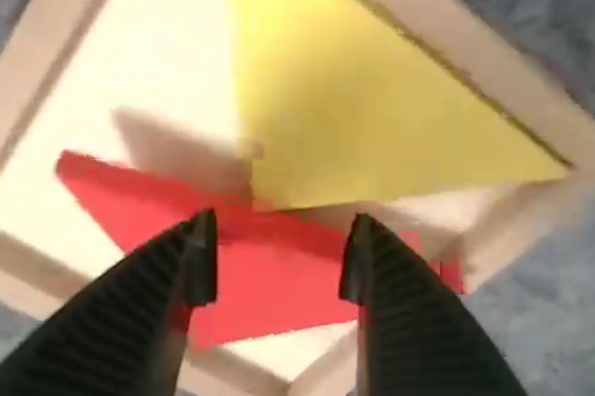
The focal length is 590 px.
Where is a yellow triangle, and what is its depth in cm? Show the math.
Pixel: (354, 117)
Opposite edges: (254, 192), (391, 25)
Size in pixels = √((391 - 254)² + (192 - 25)²) = 216 px
Physical size ≈ 4.8 cm
Depth = focal length × physical size / size in pixels = 590 × 4.8 / 216 = 13.1 cm
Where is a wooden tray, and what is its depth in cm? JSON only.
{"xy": [141, 95], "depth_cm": 12.7}
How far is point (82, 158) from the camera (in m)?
0.132
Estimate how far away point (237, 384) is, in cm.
16.3
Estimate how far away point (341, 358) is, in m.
0.160
